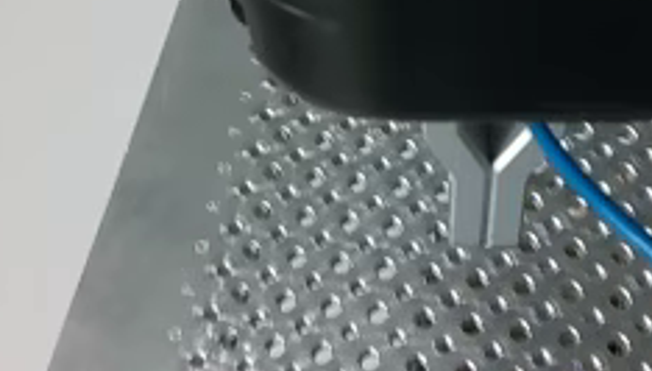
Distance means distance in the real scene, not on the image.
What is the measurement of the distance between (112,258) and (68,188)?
0.147 ft

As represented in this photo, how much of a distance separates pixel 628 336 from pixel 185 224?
19.9cm

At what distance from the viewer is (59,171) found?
0.42 metres

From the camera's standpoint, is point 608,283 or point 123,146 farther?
point 123,146

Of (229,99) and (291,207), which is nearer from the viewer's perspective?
(291,207)

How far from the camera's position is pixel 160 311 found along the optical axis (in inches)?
14.74

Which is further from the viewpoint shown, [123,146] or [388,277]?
[123,146]

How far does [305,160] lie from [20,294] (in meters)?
0.14

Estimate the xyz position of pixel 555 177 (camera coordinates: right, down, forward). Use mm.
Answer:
(104, -4, 375)

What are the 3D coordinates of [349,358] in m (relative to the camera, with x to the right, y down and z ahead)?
(0.010, 0.071, 0.351)

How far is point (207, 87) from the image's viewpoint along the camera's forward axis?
42.5cm

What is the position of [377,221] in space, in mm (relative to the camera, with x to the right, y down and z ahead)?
(23, 16, 378)

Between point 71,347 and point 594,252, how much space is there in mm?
226

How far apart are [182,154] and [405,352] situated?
0.14 m

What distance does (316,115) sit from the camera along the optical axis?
16.10 inches

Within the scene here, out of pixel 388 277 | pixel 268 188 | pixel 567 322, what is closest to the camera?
pixel 567 322

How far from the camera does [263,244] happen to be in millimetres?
381

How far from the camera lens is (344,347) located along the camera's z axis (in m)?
0.35

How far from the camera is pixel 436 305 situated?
1.166 feet

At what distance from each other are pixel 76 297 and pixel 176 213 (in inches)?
2.16

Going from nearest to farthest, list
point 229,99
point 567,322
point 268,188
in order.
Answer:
point 567,322
point 268,188
point 229,99

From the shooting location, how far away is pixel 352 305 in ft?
1.19

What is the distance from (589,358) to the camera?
1.097ft
